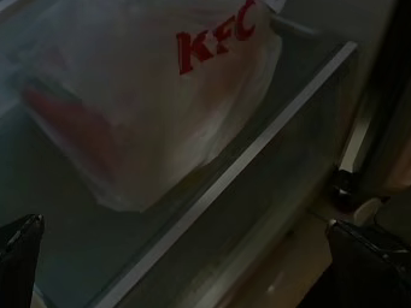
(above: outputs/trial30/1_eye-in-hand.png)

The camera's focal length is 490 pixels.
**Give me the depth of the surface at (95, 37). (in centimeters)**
41.5 centimetres

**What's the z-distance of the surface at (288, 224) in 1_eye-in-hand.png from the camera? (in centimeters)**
72.6 centimetres

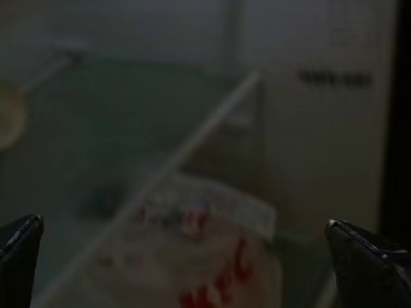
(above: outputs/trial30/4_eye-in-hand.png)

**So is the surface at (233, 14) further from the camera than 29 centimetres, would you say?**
Yes

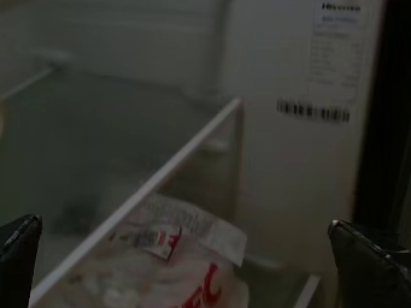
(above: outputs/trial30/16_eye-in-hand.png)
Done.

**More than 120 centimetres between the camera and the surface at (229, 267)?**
No

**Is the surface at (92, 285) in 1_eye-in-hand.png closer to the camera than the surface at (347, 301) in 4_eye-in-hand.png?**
No

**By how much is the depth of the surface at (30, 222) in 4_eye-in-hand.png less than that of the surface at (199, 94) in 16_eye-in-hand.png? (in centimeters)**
43.1 centimetres

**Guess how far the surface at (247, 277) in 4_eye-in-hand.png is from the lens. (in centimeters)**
47.9 centimetres

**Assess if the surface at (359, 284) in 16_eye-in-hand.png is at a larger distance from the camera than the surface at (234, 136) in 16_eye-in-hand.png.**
No

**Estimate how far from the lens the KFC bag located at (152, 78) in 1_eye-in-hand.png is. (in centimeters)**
42.0 centimetres

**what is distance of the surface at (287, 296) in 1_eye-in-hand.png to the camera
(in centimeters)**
70.8 centimetres

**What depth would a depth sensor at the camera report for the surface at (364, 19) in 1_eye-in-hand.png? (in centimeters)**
54.7 centimetres

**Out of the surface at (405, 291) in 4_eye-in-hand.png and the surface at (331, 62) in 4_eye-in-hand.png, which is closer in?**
The surface at (405, 291) in 4_eye-in-hand.png

